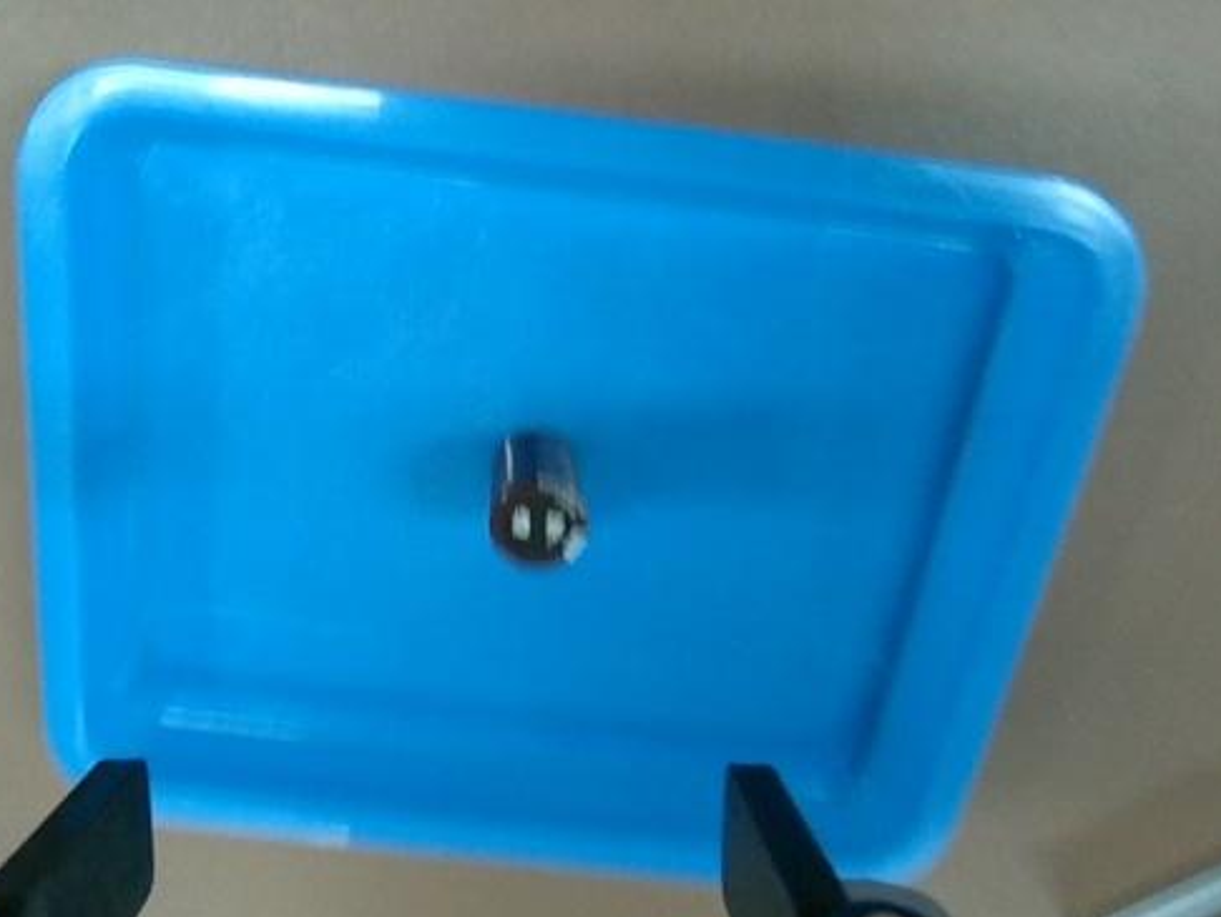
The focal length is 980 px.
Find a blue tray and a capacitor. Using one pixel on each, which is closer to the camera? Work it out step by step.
Blue tray: at (822, 370), depth: about 32.7 cm
Capacitor: at (536, 503), depth: about 29.1 cm
Compare the depths: 29.1 < 32.7
Closer to the camera: capacitor
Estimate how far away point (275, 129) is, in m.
0.28
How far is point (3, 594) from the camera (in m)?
0.36
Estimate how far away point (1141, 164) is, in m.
0.30
